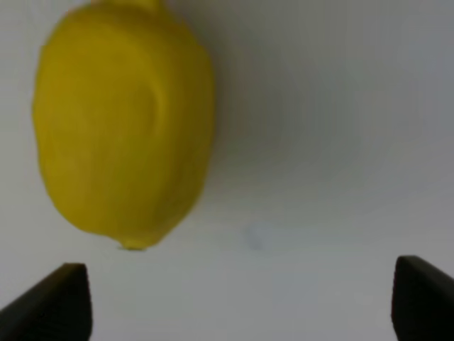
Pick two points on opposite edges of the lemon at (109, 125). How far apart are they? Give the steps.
Physical size: about 6.3 cm
Edge pixels: (33, 125), (214, 125)
Size in pixels = 214 - 33 = 181 px
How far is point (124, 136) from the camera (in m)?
0.131
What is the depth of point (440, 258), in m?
0.212
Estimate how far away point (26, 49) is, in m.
0.186
